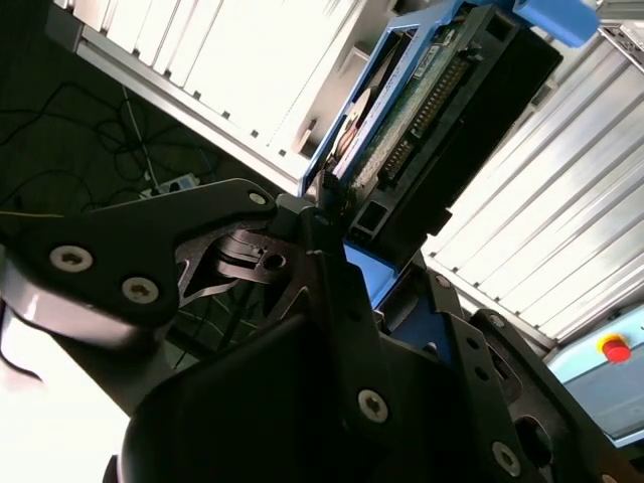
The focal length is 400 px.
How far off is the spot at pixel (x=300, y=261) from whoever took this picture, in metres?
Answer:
The spot at pixel (x=300, y=261) has a depth from the camera of 0.107 m.
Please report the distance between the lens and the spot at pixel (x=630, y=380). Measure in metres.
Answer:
The spot at pixel (x=630, y=380) sits 0.565 m from the camera.
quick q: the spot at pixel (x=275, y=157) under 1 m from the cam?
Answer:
Yes.
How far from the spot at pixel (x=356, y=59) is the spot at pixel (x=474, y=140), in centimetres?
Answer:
The direct distance between the spot at pixel (x=474, y=140) and the spot at pixel (x=356, y=59) works out to 32.7 cm.
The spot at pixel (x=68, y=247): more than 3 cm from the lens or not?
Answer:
Yes.
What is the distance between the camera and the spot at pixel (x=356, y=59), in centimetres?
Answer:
The distance from the camera to the spot at pixel (x=356, y=59) is 40.4 cm.
